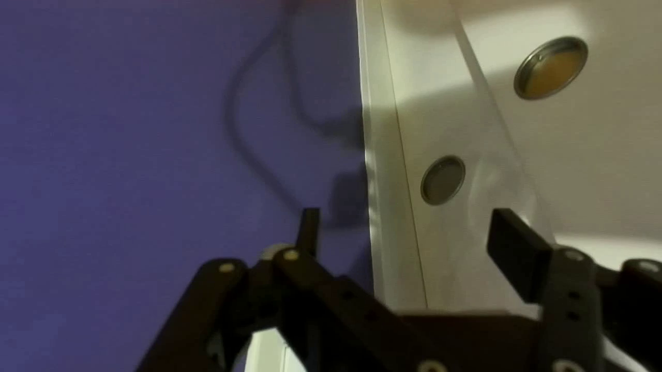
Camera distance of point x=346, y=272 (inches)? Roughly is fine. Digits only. 14
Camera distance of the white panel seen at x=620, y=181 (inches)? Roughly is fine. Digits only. 11
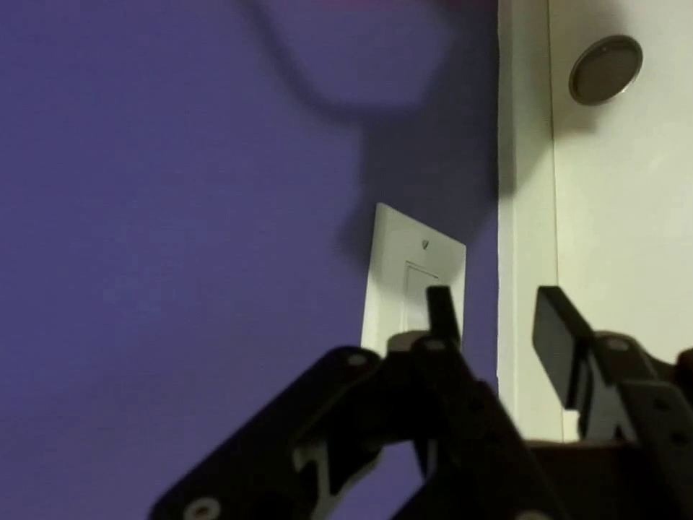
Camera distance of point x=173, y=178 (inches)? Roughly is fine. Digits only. 9
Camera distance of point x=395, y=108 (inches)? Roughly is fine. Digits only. 13
